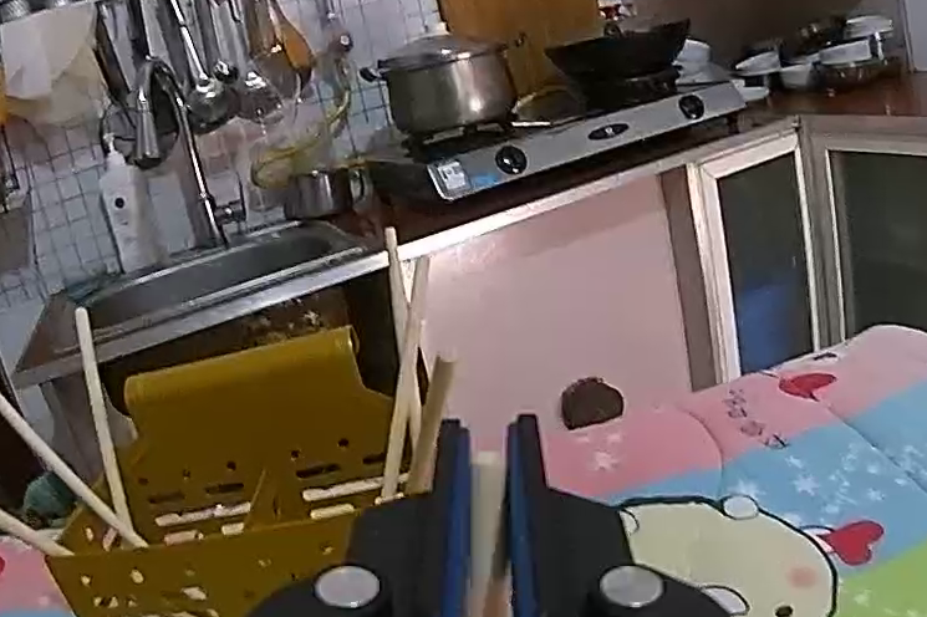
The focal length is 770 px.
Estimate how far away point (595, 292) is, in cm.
138.1
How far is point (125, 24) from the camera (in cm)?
138.7
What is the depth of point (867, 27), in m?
1.71
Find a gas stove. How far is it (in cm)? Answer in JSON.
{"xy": [463, 166], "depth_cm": 126.7}
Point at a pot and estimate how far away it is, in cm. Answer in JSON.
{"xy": [449, 81], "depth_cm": 135.5}
